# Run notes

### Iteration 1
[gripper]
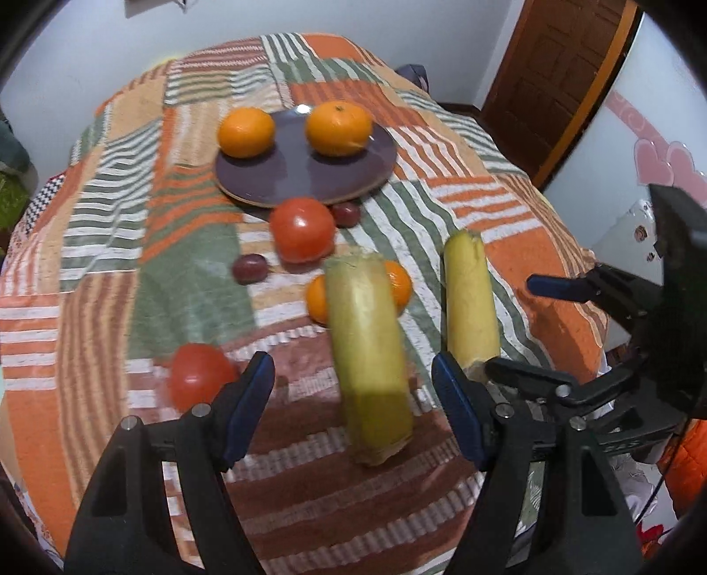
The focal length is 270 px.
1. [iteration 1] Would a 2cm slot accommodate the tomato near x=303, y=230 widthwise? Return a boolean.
False

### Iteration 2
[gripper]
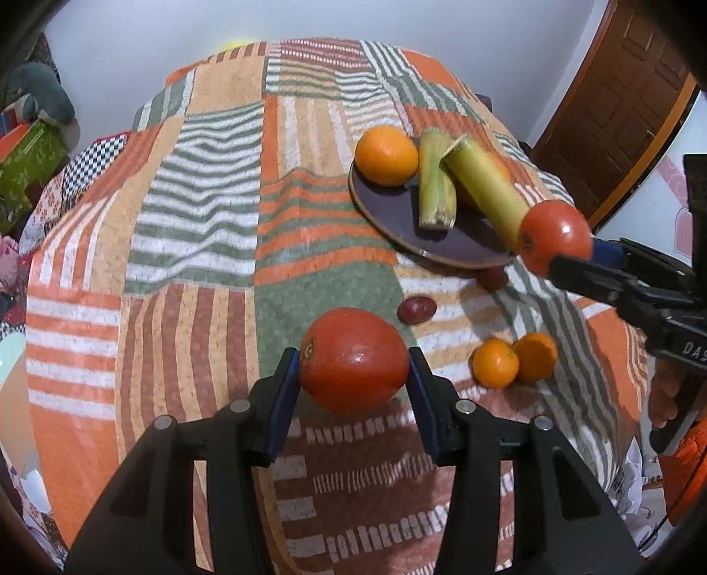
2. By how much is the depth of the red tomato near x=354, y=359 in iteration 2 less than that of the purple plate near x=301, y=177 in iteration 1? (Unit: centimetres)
15.2
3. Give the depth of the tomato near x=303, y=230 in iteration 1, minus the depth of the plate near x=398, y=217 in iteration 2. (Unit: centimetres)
-6.1
